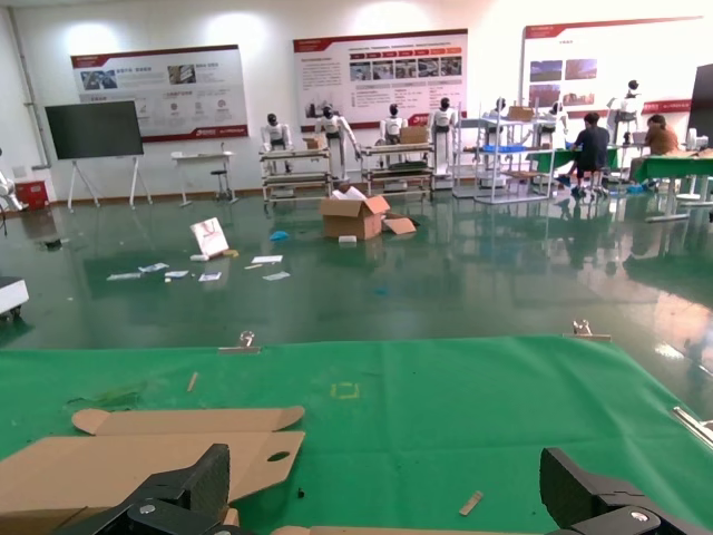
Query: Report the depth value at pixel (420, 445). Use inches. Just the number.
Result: 20.1
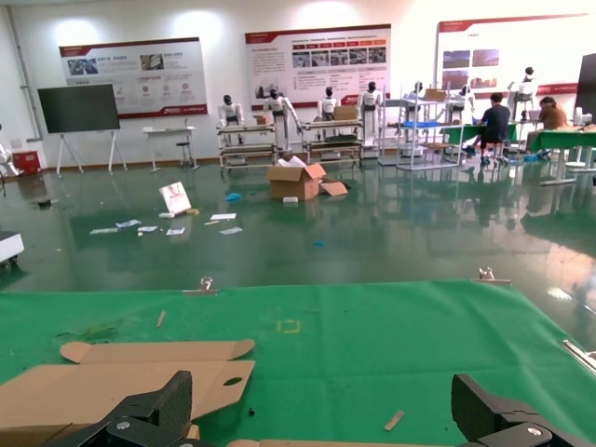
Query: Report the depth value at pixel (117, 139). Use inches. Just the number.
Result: 282.9
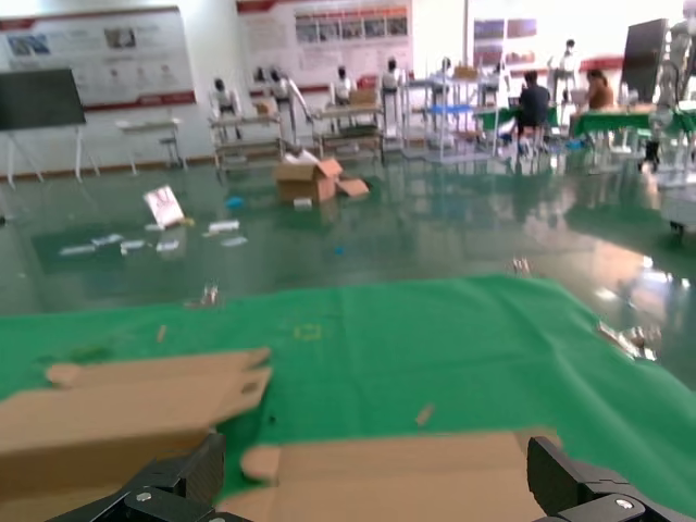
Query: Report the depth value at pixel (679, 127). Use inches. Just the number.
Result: 158.1
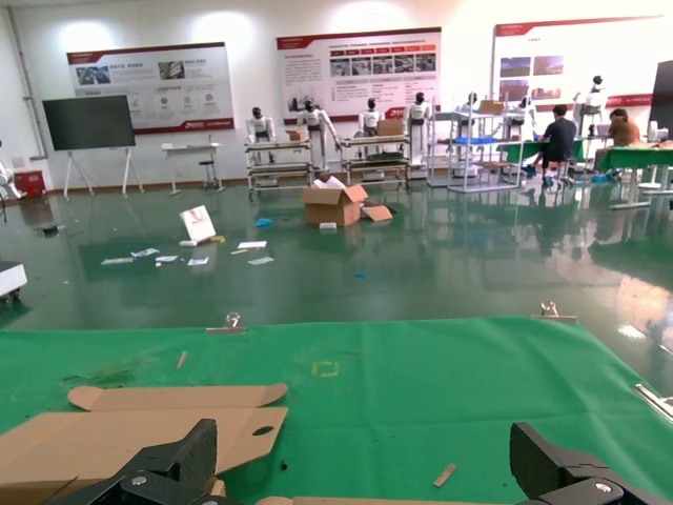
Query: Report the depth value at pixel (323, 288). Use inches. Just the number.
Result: 121.5
